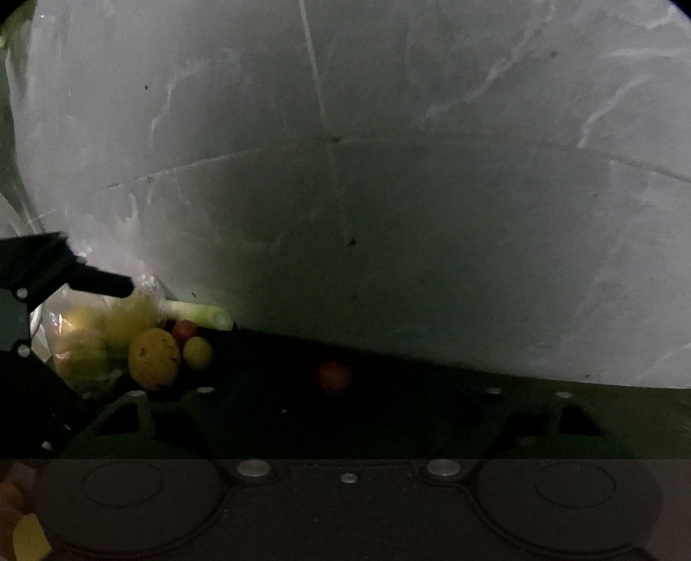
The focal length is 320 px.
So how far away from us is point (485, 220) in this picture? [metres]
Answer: Around 0.145 metres
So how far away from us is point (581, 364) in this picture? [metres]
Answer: Around 0.176 metres
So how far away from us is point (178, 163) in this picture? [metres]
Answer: Around 0.180 metres
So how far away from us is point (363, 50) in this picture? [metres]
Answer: Around 0.110 metres
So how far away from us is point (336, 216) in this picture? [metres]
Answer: Around 0.173 metres
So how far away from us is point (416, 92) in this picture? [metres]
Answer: Around 0.117 metres
